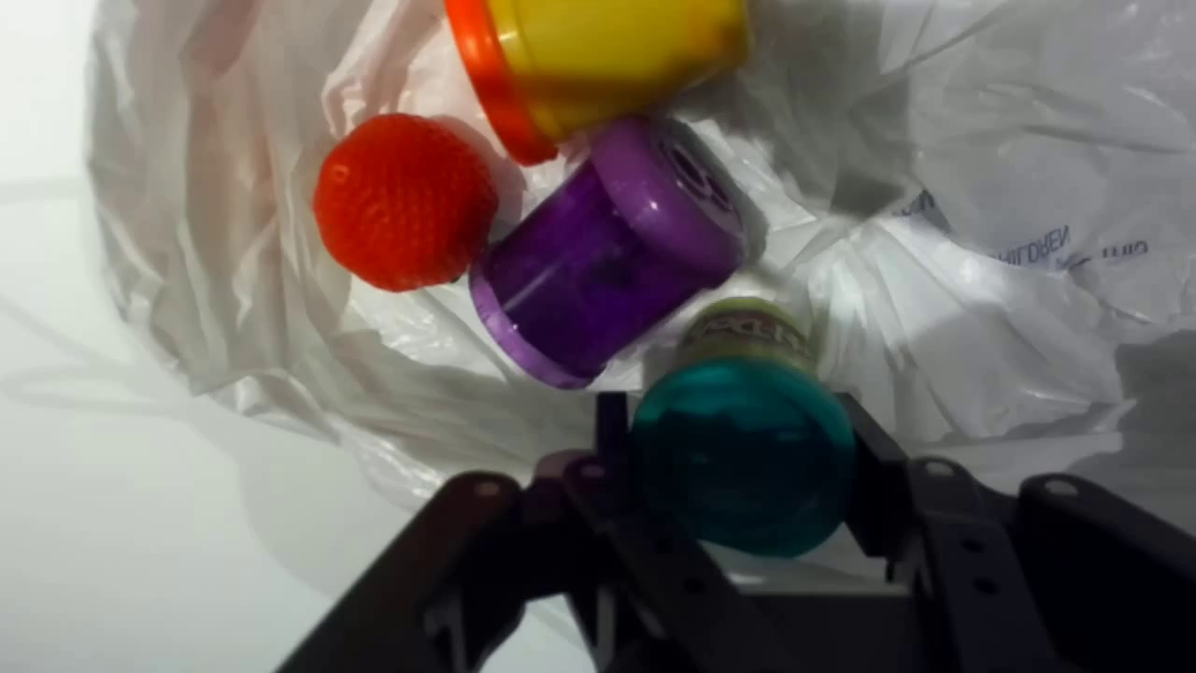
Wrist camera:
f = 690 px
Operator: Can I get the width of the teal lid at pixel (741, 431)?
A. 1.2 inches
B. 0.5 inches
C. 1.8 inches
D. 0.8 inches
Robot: C
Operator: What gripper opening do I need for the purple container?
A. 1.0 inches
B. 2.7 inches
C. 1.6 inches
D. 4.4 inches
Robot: C
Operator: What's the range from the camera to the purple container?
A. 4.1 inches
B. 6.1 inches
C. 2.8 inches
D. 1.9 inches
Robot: B
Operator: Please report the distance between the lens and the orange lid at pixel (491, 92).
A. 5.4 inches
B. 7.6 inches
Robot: A
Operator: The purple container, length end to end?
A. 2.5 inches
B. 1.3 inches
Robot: A
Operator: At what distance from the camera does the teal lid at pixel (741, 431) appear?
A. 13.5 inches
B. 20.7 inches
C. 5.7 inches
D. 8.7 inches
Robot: C
